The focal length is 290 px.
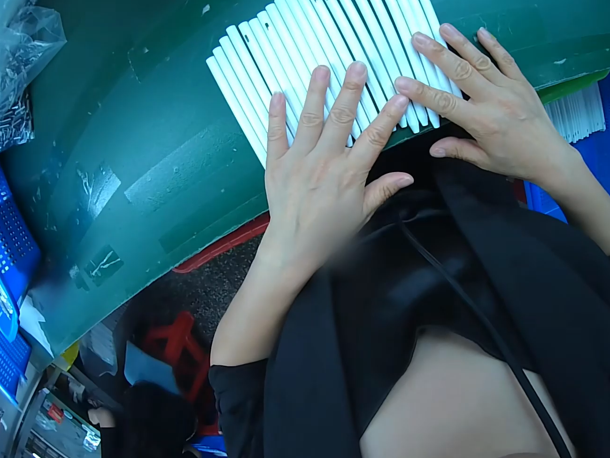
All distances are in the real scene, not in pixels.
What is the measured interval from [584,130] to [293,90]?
66.8 centimetres

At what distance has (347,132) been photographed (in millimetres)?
228

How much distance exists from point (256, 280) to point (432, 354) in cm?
17.1

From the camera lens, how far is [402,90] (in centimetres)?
20.8

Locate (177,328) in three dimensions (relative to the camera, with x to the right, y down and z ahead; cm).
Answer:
(-79.5, 57.6, 156.2)

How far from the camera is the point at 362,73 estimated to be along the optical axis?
20.5cm

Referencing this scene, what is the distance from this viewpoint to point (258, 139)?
0.838 feet

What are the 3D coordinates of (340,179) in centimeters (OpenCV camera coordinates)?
(2.8, -4.0, 23.1)

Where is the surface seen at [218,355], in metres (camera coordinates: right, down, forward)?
(-0.112, 0.151, 0.322)

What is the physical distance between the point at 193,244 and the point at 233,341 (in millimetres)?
119

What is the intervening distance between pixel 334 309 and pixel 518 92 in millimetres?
244

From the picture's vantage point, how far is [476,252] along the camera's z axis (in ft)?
0.61

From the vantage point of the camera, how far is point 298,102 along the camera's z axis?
0.769 feet

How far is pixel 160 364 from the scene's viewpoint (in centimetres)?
121.3

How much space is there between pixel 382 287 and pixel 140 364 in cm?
150.1

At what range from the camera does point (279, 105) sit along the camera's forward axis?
8.97 inches

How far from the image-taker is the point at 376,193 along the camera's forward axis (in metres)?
0.25
